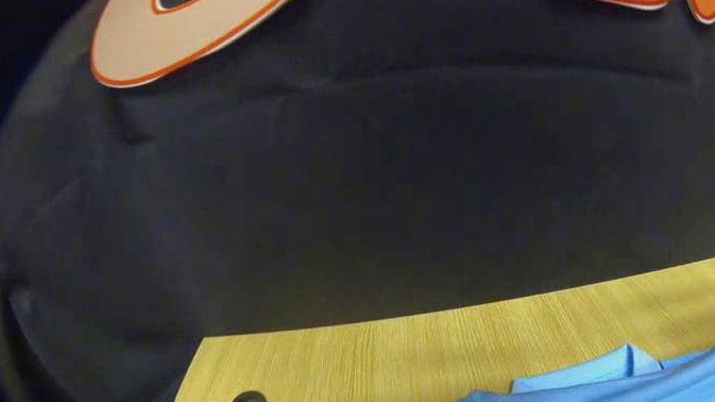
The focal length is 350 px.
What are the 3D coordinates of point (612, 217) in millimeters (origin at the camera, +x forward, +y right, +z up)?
(282, 261, -9)

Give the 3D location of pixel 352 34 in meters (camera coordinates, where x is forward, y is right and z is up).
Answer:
(0.231, -0.016, 0.141)

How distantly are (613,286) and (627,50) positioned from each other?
0.347 metres

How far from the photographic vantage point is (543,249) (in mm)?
315

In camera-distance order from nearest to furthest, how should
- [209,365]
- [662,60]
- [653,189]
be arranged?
1. [662,60]
2. [653,189]
3. [209,365]

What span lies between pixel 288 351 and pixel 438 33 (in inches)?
17.40

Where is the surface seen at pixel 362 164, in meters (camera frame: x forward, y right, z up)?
(0.282, 0.003, 0.034)

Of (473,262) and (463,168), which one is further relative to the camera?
(473,262)

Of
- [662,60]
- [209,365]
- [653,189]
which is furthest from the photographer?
[209,365]

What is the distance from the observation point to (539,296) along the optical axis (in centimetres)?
37.4

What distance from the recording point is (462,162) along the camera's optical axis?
273 millimetres

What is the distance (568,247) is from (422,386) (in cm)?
24.0

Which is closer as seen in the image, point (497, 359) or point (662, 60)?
point (662, 60)

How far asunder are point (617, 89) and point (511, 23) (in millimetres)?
115

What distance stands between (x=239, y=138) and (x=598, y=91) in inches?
11.86

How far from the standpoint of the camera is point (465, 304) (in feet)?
1.234

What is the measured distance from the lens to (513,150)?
26.2 centimetres

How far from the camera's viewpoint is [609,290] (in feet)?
1.116

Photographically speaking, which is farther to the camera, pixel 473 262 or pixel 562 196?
pixel 473 262

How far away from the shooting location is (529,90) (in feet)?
0.771

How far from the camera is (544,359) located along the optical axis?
28.5cm

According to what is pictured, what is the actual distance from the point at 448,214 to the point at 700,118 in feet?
0.967

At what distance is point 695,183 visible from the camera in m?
0.242
